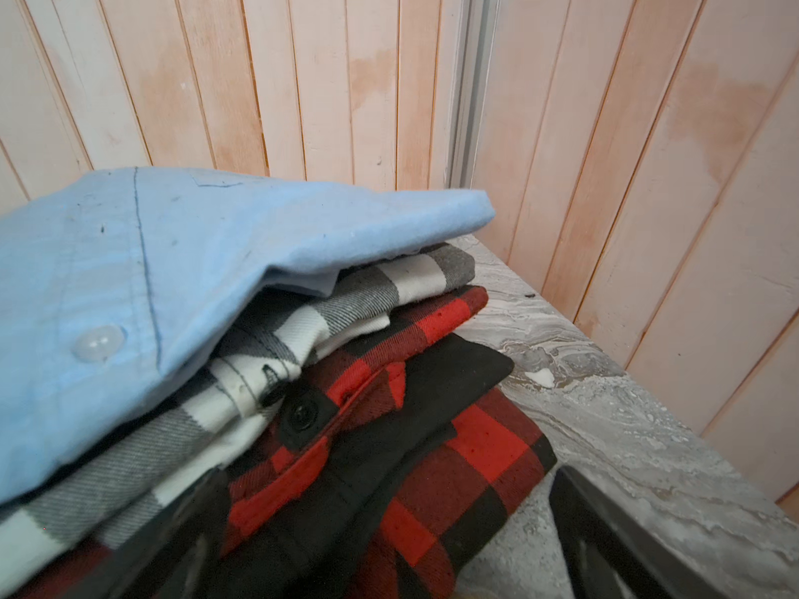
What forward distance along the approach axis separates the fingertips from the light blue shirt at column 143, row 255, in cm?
6.8

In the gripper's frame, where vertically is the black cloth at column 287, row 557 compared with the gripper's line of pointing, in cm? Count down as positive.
3.8

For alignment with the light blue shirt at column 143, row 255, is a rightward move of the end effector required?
Nope

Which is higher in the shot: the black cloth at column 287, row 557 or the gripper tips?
The gripper tips

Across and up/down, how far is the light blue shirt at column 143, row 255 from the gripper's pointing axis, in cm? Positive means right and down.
-10.4, -4.0

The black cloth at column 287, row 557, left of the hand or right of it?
left

